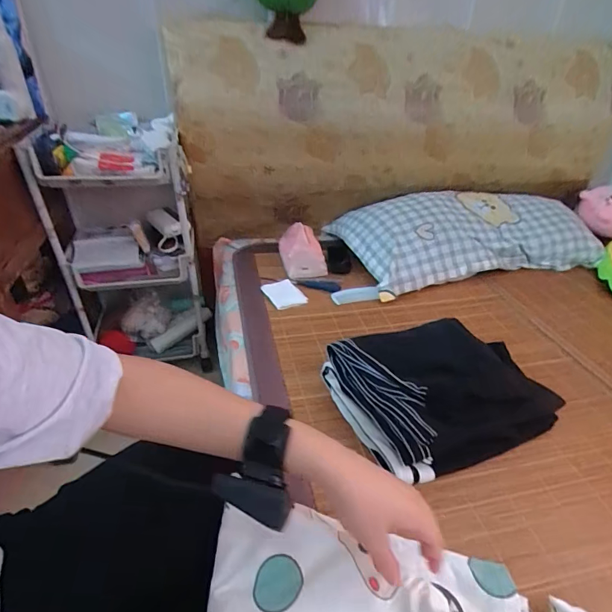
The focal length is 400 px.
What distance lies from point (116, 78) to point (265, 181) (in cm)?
42.1

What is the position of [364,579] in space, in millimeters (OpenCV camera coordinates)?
(58, 268, 389)

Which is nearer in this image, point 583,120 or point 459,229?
point 459,229

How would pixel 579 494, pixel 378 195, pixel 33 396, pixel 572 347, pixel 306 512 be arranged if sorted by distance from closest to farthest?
pixel 33 396, pixel 306 512, pixel 579 494, pixel 572 347, pixel 378 195

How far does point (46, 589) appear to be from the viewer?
1.575 ft

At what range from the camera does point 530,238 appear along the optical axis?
3.290 ft

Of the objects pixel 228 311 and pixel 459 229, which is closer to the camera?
pixel 228 311

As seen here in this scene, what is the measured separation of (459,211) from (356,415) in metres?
0.664

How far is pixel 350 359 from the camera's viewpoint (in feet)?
1.956

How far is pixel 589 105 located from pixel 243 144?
3.122 feet

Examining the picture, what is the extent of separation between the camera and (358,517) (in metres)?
0.330

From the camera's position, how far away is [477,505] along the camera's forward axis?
1.596 feet

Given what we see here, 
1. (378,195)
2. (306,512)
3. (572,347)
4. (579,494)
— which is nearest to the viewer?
(306,512)

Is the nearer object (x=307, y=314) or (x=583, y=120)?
(x=307, y=314)

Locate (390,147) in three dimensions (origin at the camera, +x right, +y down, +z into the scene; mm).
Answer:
(212, -396, 992)

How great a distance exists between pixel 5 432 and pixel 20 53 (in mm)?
825

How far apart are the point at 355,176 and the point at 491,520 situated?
0.793m

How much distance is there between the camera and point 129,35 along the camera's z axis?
2.689ft

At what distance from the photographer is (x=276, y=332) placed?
748 millimetres

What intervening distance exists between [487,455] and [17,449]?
0.525 m

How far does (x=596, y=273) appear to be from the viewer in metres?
0.986

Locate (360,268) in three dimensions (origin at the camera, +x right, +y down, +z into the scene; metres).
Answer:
(0.129, -0.089, 0.935)

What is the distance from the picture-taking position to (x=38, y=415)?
28.0 cm
